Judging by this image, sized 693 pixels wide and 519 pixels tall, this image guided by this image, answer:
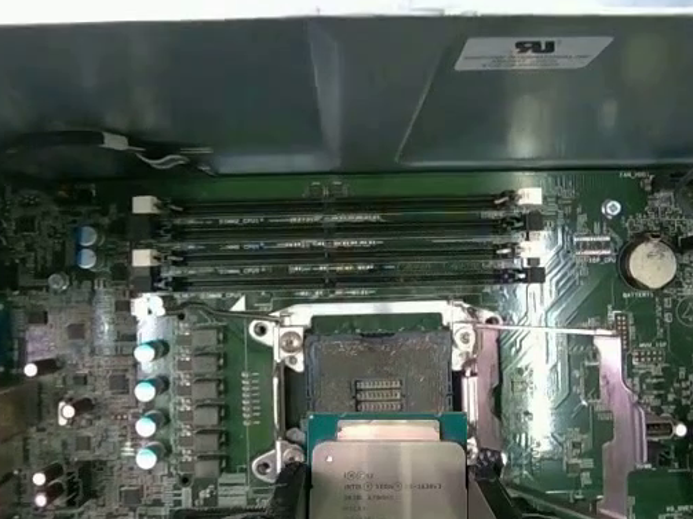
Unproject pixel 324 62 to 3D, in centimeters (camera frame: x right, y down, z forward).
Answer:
(-0.5, -4.4, 12.2)

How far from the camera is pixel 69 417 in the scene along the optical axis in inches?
8.48

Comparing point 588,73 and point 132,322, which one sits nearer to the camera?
point 588,73

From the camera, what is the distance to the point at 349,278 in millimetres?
223

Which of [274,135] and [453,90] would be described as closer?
[453,90]

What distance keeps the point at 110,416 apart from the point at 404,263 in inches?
5.31

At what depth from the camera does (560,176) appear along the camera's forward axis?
0.23 m

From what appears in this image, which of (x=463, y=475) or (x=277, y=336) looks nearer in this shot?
(x=463, y=475)

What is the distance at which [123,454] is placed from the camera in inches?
8.69

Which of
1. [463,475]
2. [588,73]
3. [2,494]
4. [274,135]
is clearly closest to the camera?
[588,73]

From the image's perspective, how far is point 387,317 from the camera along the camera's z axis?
0.22 metres

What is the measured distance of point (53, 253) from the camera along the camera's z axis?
0.23m

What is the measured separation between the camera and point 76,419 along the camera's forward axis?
0.22 meters

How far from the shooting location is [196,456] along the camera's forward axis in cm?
22.0

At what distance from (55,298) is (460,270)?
0.17 m

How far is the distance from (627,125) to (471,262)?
77 mm

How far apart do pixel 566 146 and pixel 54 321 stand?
21.3 centimetres

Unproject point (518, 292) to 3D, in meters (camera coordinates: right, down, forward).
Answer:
(0.072, 0.014, 0.225)

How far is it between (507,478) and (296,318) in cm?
10.8

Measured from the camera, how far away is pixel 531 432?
0.728 feet

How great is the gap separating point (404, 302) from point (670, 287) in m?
0.11

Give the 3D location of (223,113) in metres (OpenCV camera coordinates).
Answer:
(-0.035, -0.042, 0.157)

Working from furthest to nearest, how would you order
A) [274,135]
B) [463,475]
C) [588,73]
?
1. [274,135]
2. [463,475]
3. [588,73]
